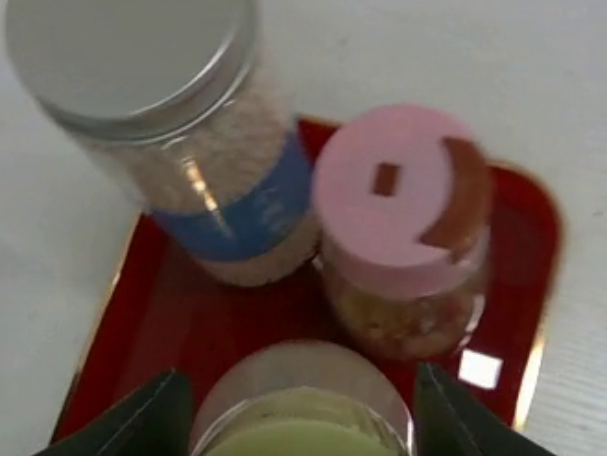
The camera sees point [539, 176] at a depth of 30.2 centimetres.
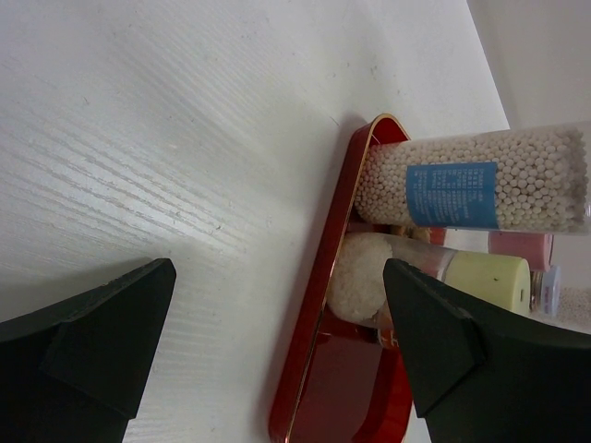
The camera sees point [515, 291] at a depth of 17.2 centimetres.
